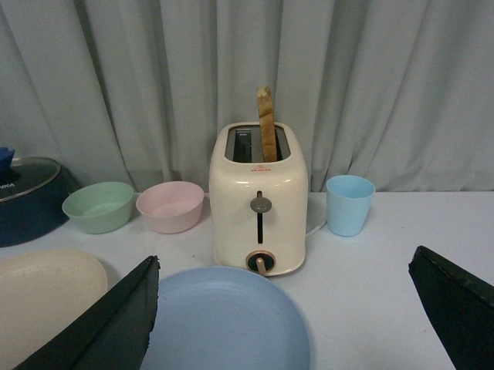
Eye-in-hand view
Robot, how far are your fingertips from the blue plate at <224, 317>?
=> Around 0.308 m
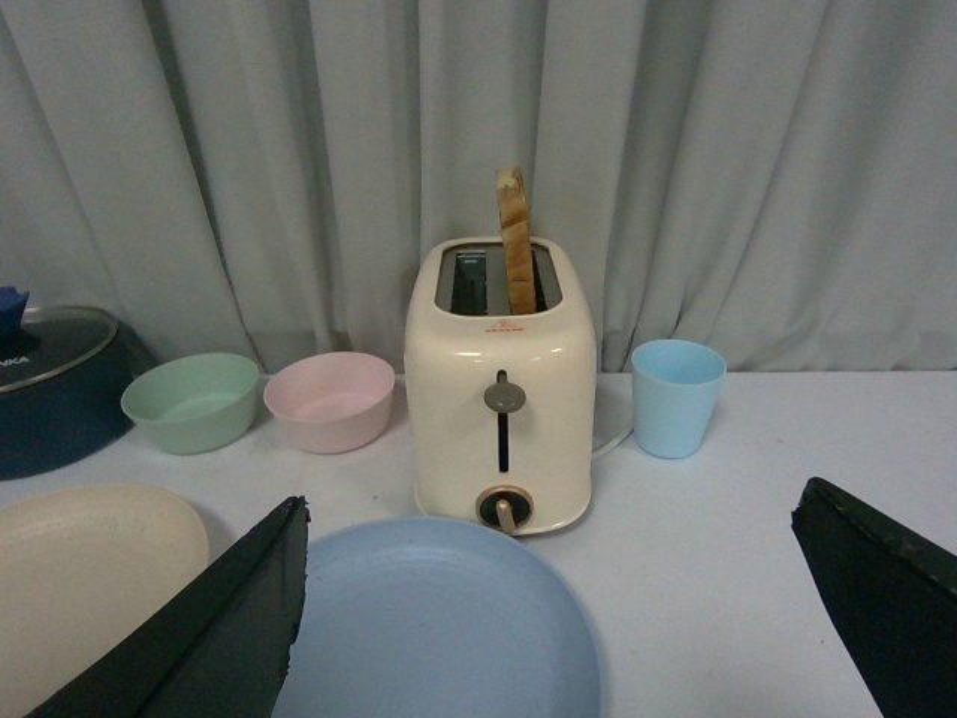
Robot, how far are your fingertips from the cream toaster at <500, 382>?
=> Around 0.253 m
